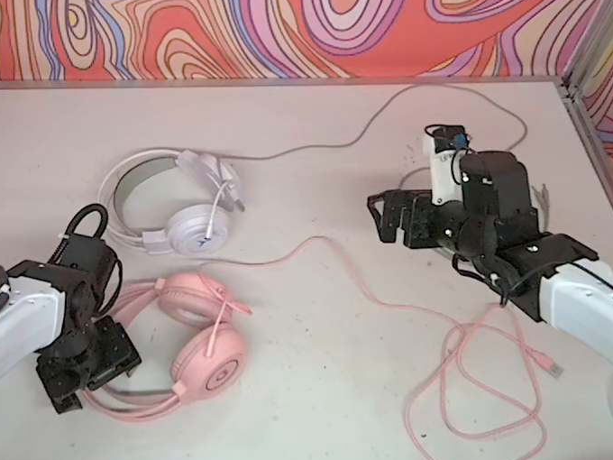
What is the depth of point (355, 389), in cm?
87.5
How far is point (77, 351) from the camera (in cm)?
73.4
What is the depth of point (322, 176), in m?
1.13
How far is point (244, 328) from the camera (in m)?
0.93
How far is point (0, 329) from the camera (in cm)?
54.5
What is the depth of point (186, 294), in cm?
85.9
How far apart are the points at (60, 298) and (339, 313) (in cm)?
45.6
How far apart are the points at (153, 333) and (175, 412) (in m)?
0.12
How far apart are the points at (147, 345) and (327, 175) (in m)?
0.41
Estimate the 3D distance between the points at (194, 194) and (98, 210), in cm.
26.9
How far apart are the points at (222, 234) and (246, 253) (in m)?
0.07
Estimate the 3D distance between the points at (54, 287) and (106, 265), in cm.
14.2
